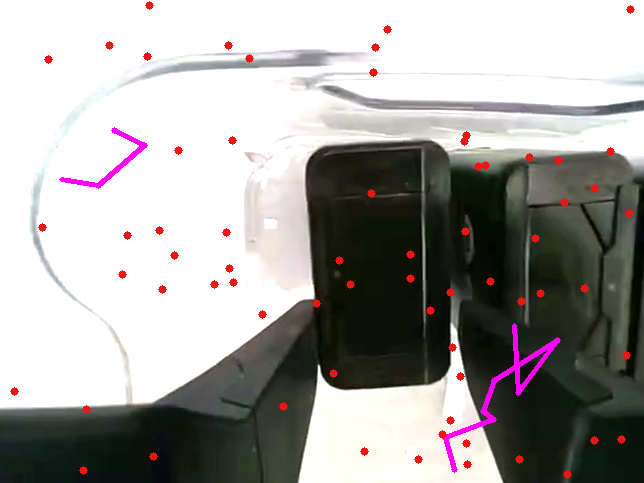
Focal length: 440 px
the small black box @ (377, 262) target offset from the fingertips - Left 0 centimetres, then up 2 centimetres, then back 1 centimetre.
